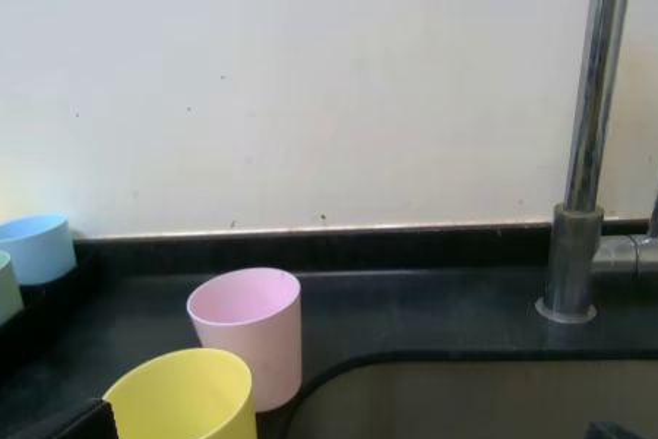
**gripper has to go right for the yellow cup @ column 182, row 403? (yes/no)**
No.

**For alignment with the pink cup @ column 243, row 306, would you move the gripper left or right?**
Left.

**Find the distance between the pink cup @ column 243, row 306 and the camera. Measure in centimeters. A rough figure will do.**
~35 centimetres.

**How far forward of the tool tip is the yellow cup @ column 182, row 403, along the tool axis (centimeters)? A rough figure will do.**
~13 centimetres.

